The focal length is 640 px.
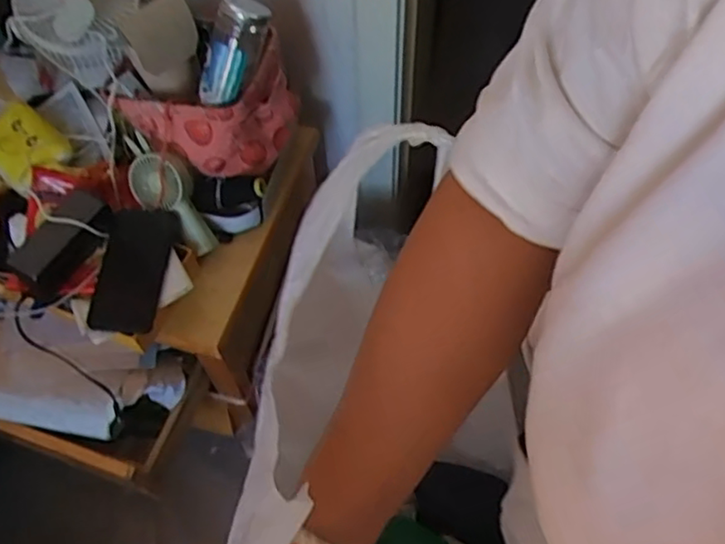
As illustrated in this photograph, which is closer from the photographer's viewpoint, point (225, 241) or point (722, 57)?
point (722, 57)

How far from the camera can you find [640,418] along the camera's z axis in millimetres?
222

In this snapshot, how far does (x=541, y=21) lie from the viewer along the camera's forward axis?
26.7 cm

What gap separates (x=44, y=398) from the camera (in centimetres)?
81.8

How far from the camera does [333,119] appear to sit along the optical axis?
1084 millimetres

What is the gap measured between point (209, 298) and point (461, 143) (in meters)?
0.583

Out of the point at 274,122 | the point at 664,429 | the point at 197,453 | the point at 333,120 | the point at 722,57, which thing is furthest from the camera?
the point at 197,453

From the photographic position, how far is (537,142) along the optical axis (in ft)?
0.883

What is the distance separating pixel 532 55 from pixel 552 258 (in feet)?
0.344

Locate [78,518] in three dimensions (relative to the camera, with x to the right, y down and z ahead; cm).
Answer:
(-50.2, 43.6, 113.9)

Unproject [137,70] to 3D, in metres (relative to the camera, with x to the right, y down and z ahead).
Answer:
(-0.276, -0.248, 0.790)

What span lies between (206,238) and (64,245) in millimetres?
169

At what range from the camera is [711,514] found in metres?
0.206

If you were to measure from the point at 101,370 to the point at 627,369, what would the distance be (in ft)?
2.550

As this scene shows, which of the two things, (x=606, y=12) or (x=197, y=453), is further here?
(x=197, y=453)

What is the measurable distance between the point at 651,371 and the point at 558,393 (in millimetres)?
49

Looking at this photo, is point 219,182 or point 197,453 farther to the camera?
point 197,453

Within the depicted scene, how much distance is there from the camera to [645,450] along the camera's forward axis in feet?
0.734

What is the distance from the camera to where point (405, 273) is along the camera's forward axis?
33.4 centimetres

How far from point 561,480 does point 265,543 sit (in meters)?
0.131

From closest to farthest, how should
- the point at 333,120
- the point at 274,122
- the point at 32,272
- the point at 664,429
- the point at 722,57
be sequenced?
the point at 722,57
the point at 664,429
the point at 32,272
the point at 274,122
the point at 333,120

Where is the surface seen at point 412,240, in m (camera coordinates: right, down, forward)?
(0.026, -0.017, 0.335)

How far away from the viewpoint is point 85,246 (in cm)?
79.9
